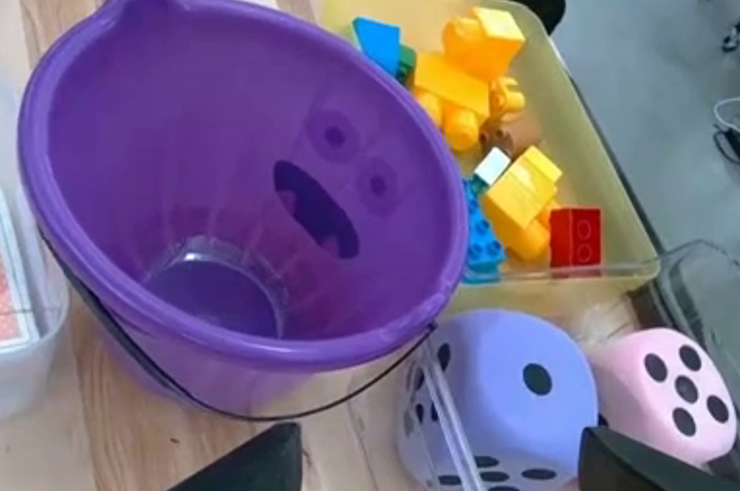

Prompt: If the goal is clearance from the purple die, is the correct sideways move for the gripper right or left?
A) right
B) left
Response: B

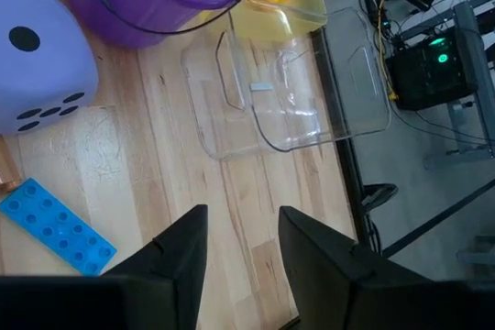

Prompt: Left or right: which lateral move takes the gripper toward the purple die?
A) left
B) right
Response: A

